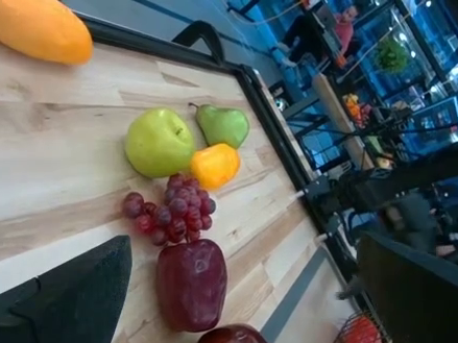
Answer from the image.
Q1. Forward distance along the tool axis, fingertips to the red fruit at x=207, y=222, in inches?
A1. 9.6 in

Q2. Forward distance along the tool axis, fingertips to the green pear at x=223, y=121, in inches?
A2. 16.6 in

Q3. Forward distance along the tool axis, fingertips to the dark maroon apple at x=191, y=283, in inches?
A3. 6.2 in

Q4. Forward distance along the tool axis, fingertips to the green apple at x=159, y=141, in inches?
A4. 10.1 in

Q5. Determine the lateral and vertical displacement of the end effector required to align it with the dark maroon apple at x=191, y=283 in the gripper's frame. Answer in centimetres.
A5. 3.1 cm left; 12.3 cm down

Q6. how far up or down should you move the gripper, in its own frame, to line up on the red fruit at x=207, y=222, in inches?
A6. 4.1 in down

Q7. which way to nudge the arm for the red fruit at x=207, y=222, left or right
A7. left

